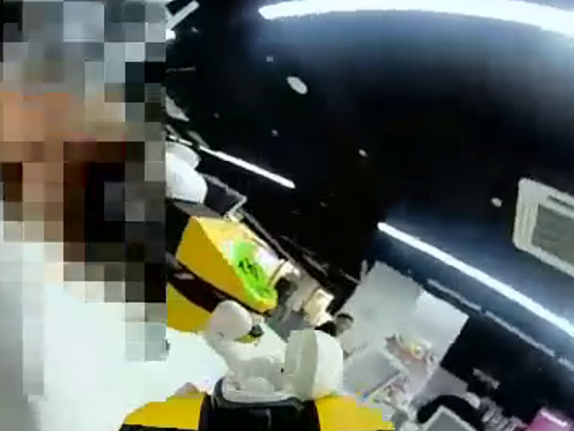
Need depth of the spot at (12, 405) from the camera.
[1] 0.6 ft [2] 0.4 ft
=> 2
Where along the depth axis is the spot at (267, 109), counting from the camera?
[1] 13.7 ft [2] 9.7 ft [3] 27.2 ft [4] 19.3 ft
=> 1
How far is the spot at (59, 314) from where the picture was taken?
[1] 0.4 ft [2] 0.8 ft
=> 2
